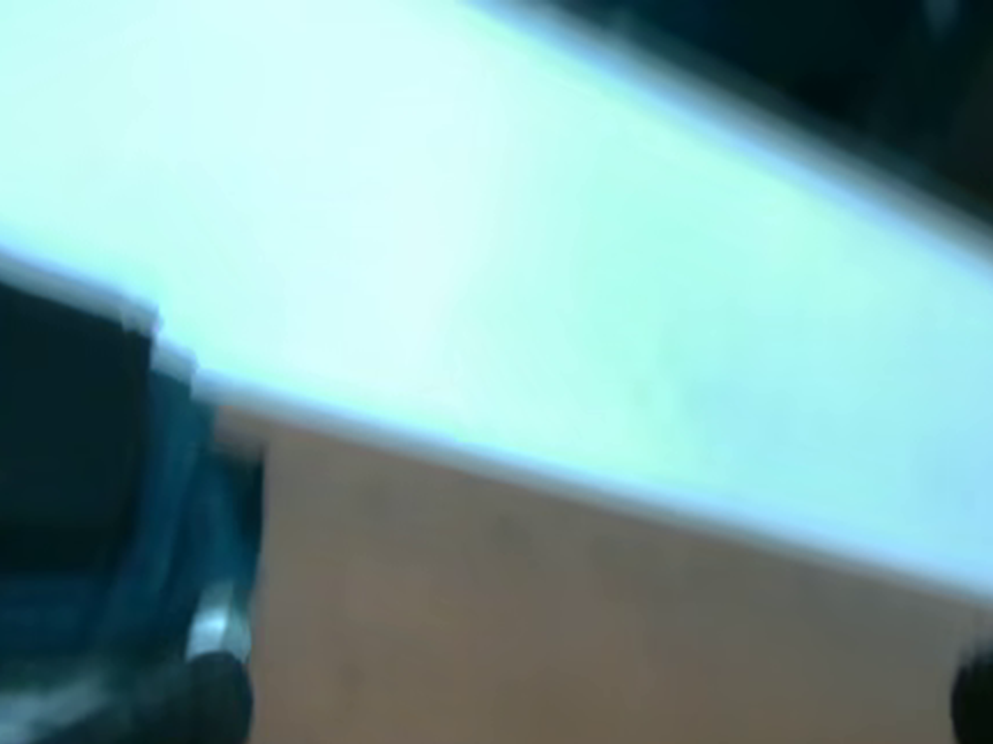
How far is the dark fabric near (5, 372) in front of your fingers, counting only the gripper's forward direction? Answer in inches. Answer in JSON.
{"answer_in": 9.7}
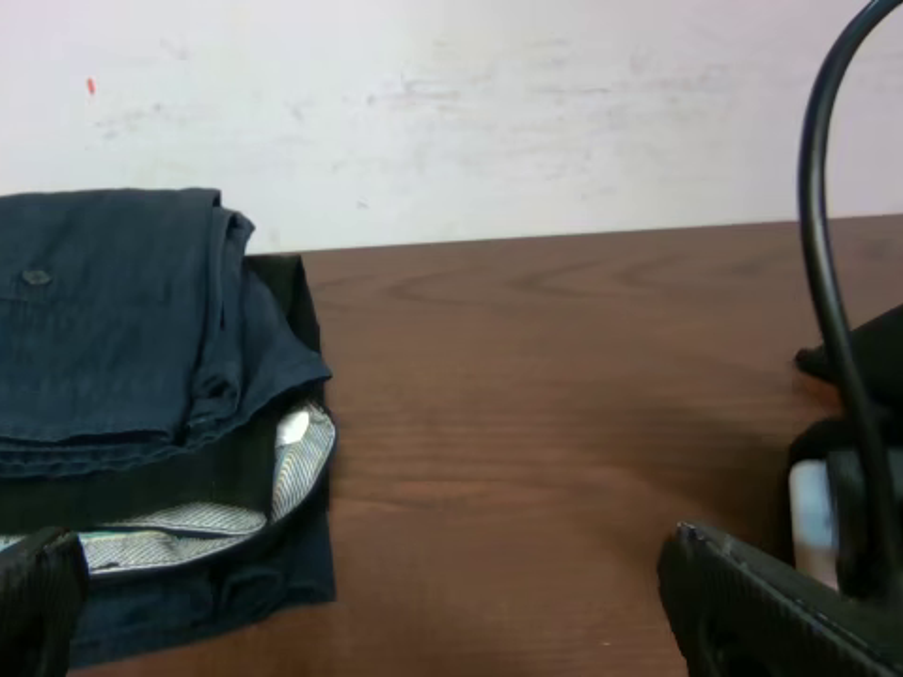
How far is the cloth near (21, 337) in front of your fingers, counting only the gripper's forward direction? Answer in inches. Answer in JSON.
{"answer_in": 7.6}
